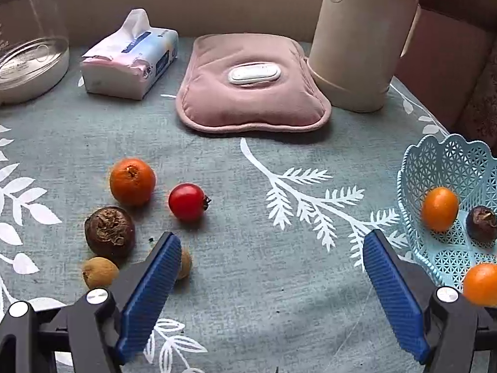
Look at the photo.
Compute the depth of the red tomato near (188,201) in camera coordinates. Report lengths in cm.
21.8
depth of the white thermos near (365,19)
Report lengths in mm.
315
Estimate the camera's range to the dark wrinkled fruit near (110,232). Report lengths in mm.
186
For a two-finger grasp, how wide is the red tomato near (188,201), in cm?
3.1
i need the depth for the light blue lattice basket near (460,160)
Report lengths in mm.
282
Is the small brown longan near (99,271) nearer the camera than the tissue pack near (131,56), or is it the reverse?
small brown longan
